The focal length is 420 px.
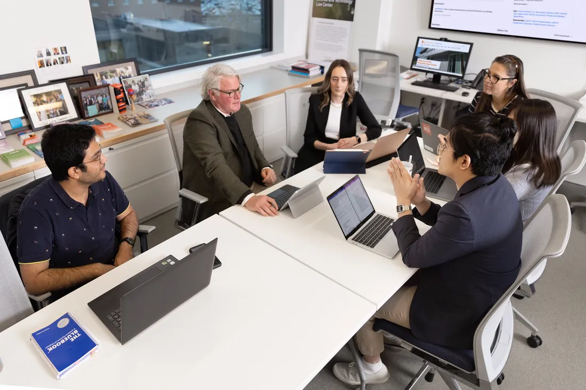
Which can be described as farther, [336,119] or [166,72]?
[166,72]

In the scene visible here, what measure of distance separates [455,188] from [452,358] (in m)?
0.98

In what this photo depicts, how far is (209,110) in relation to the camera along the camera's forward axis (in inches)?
94.3

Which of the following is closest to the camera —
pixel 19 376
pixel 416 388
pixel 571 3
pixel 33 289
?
pixel 19 376

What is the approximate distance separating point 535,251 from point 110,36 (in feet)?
11.3

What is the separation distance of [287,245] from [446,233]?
25.9 inches

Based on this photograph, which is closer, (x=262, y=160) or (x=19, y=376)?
(x=19, y=376)

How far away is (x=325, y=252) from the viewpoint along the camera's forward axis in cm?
176

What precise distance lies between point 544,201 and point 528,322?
3.25 ft

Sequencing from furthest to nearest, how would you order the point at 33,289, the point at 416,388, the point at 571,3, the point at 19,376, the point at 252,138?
1. the point at 571,3
2. the point at 252,138
3. the point at 416,388
4. the point at 33,289
5. the point at 19,376

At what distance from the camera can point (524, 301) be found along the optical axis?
262 cm

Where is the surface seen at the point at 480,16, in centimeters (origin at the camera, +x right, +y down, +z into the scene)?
(189, -179, 420)

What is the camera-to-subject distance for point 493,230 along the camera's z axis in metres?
1.47

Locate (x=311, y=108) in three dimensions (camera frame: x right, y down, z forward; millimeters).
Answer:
(137, -631, 3033)

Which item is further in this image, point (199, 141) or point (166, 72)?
point (166, 72)

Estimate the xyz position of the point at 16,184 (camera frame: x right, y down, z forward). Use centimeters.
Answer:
(-159, -6, 240)

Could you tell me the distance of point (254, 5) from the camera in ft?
15.1

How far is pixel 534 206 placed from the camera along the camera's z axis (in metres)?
2.19

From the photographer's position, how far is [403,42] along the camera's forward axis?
15.8 feet

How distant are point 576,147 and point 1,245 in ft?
8.49

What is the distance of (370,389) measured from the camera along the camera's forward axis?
203 cm

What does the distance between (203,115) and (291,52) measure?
286cm

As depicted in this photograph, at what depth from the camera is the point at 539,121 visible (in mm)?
2070
